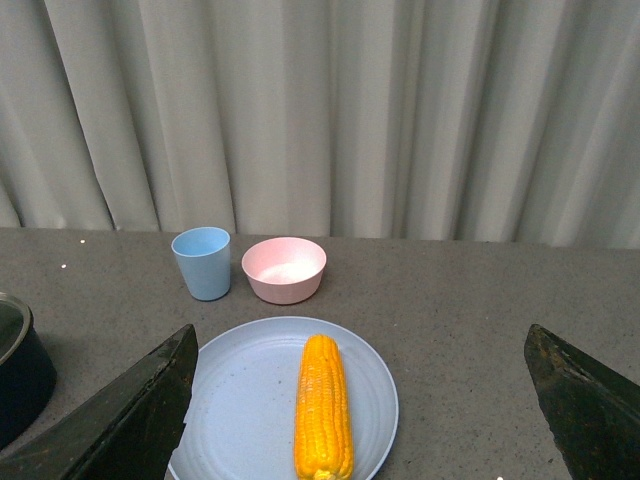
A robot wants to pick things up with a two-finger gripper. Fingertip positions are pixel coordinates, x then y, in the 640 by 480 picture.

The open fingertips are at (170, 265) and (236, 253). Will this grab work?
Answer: Yes

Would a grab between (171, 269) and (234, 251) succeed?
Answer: Yes

